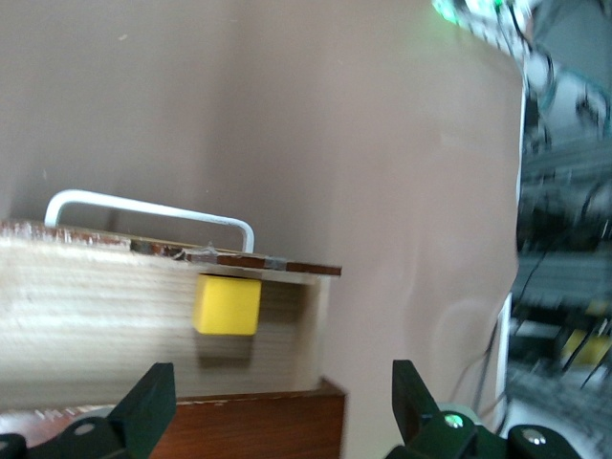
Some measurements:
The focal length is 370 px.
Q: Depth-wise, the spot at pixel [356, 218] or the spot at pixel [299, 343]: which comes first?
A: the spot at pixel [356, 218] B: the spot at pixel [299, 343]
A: B: the spot at pixel [299, 343]
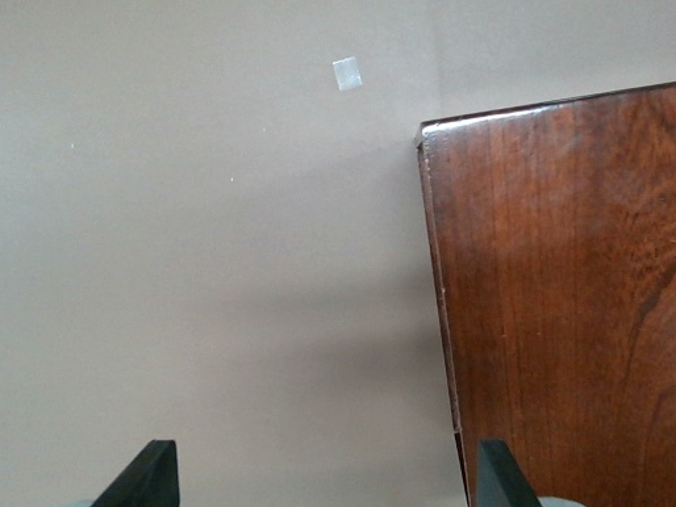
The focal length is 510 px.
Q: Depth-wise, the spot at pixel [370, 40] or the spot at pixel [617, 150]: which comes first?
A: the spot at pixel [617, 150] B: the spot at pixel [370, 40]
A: A: the spot at pixel [617, 150]
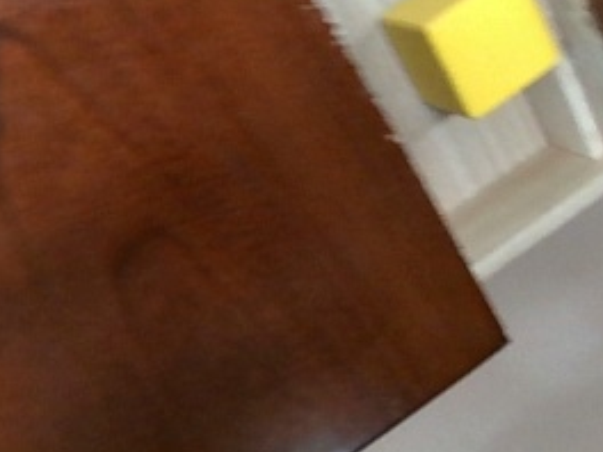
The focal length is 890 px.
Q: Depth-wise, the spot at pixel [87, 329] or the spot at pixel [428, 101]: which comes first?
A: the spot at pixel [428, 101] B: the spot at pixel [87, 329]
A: B: the spot at pixel [87, 329]
